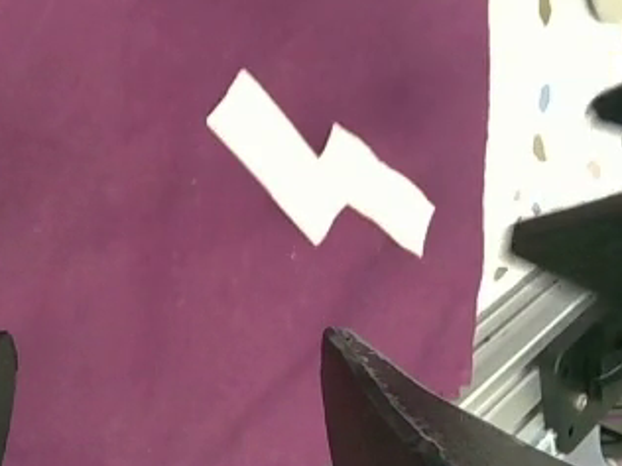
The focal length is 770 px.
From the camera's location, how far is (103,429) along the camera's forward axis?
239 millimetres

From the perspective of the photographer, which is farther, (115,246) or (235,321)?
(235,321)

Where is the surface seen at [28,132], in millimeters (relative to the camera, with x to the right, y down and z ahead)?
(-78, -28, 205)

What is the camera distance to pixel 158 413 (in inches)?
9.96

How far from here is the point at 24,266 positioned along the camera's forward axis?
21.1cm

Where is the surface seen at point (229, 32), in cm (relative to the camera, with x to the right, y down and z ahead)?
(-2.7, -6.6, 25.0)

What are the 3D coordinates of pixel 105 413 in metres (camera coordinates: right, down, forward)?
(-0.065, 0.057, 0.238)

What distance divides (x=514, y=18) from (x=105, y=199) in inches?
9.15

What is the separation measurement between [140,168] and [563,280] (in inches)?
5.13

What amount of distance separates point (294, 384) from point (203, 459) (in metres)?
0.047

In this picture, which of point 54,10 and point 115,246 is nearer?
point 54,10

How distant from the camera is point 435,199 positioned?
1.126 feet

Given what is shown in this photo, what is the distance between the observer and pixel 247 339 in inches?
10.91

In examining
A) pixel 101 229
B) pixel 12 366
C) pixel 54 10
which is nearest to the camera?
pixel 12 366

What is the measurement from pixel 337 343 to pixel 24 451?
12.9 centimetres

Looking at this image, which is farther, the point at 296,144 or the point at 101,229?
the point at 296,144

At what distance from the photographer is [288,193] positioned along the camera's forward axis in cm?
28.0

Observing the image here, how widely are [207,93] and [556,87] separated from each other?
0.747ft

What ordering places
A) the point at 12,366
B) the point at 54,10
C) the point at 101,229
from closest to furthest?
the point at 12,366, the point at 54,10, the point at 101,229

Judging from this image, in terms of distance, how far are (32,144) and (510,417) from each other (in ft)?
1.025

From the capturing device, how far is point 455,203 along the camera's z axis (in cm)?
35.5

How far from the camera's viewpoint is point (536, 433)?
17.67 inches

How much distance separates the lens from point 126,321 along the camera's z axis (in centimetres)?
23.9
